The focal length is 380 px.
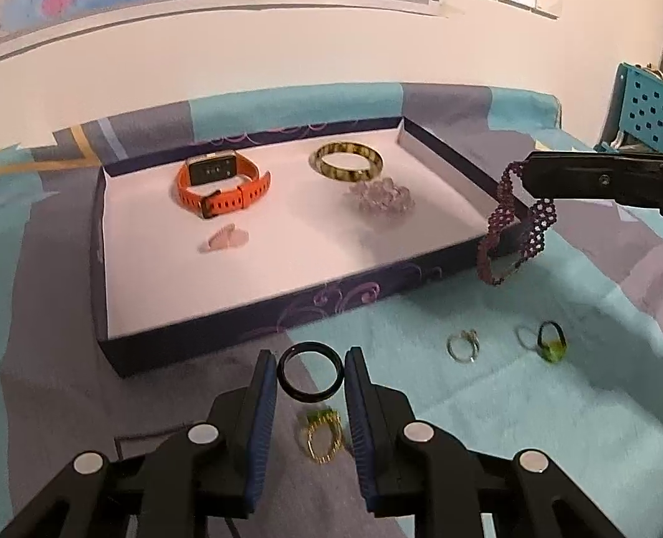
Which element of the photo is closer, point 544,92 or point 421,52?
point 421,52

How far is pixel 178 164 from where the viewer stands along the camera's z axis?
29.5cm

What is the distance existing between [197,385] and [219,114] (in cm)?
28.0

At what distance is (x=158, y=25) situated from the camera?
282 millimetres

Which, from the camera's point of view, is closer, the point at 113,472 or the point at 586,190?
the point at 113,472

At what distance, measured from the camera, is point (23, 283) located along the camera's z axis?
0.20m

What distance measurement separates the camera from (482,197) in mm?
306

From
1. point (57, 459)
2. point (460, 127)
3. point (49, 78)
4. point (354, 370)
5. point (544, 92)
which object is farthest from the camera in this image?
point (544, 92)

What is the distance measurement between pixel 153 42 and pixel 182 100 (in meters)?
0.07

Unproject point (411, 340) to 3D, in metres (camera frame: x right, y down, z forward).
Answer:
(0.045, 0.040, 0.208)

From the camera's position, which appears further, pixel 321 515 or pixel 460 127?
pixel 460 127

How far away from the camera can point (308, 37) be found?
1.172 feet

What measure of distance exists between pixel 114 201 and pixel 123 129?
0.09 meters

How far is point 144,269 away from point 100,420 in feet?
0.35

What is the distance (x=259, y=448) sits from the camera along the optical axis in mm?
78

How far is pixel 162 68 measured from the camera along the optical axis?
1.020 ft

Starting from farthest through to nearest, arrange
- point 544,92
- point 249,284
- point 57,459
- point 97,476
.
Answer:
point 544,92
point 249,284
point 57,459
point 97,476

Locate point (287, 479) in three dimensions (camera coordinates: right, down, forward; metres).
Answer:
(-0.018, 0.091, 0.147)

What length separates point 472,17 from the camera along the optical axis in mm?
417

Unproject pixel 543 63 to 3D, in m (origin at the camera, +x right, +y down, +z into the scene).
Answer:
(0.375, -0.353, 0.521)

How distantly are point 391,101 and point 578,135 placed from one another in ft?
1.85

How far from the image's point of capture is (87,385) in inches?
6.37

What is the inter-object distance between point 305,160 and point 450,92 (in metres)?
0.27
